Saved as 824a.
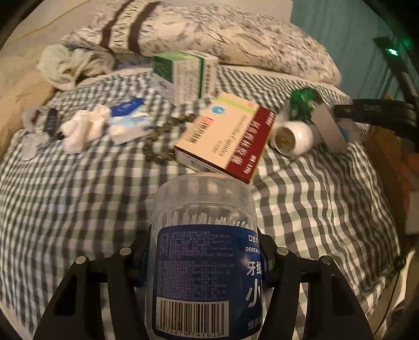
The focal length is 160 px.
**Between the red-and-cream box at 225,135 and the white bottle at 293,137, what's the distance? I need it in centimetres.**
Roughly 8.0 cm in a straight line.

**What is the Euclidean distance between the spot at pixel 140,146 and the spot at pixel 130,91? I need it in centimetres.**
19.0 cm or so.

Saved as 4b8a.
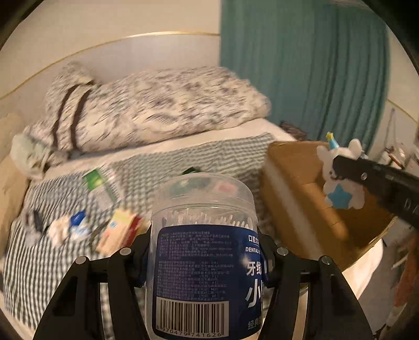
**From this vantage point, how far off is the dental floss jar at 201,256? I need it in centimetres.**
Roughly 6.4 cm from the viewpoint.

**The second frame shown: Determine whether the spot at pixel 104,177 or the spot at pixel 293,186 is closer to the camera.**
It looks like the spot at pixel 293,186 is nearer.

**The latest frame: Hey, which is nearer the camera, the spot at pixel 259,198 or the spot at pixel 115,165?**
The closer one is the spot at pixel 259,198.

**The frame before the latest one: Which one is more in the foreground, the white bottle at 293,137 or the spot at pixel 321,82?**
It looks like the white bottle at 293,137 is nearer.

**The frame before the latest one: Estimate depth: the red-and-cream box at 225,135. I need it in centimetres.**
14.4 cm or so.

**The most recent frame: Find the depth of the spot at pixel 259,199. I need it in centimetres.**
38.5 cm from the camera.

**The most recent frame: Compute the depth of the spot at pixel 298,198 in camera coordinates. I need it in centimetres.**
It's 22.2 cm away.

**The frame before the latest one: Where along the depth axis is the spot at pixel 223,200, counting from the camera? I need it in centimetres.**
Roughly 7.9 cm from the viewpoint.

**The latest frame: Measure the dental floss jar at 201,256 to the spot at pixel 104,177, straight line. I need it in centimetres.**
They're about 36.5 cm apart.

